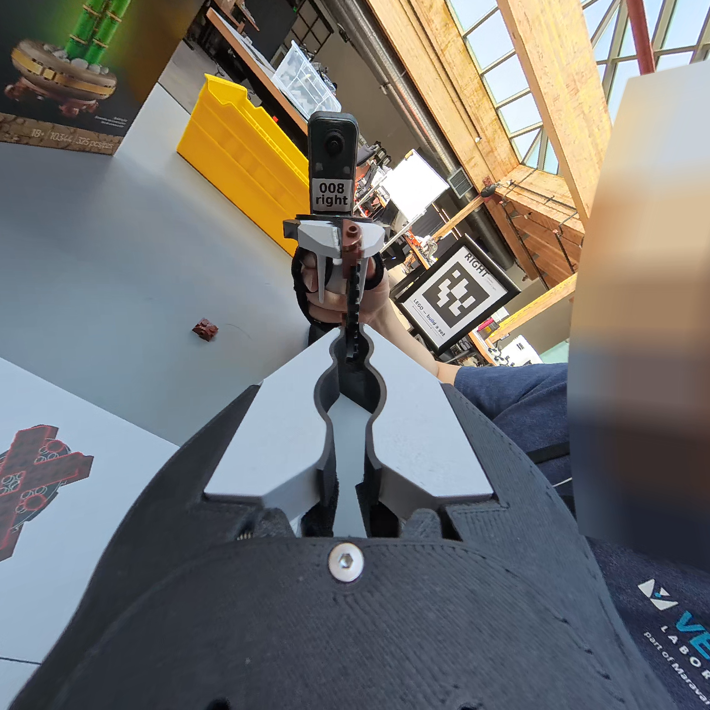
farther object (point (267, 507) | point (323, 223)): point (323, 223)
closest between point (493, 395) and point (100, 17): point (100, 17)
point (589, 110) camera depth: 361.4 cm
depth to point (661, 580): 22.7 cm
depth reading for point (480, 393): 45.0 cm
